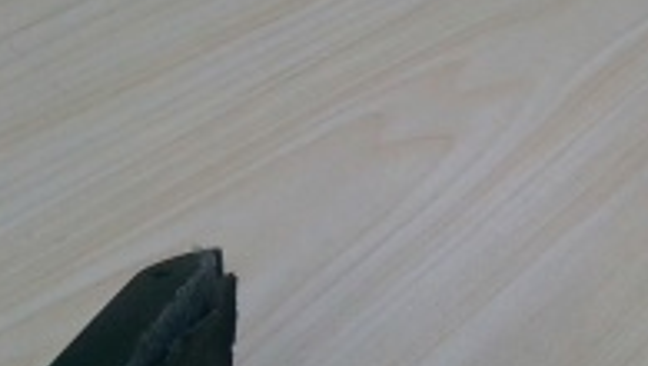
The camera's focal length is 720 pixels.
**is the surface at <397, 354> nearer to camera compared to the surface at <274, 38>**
Yes

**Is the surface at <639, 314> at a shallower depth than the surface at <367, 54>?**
Yes

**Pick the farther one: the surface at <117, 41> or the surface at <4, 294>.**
The surface at <117, 41>

